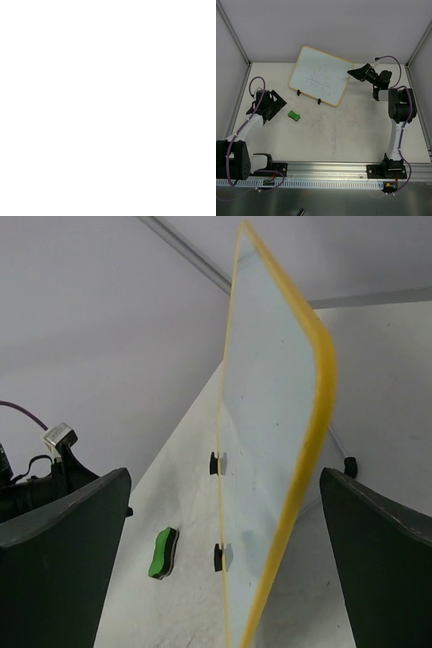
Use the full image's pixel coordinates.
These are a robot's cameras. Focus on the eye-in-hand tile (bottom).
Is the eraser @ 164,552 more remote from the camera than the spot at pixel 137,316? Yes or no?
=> No
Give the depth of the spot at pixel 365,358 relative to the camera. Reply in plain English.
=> That's 15.4 inches.
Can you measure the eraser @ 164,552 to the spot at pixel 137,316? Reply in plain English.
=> I get 20.8 inches.
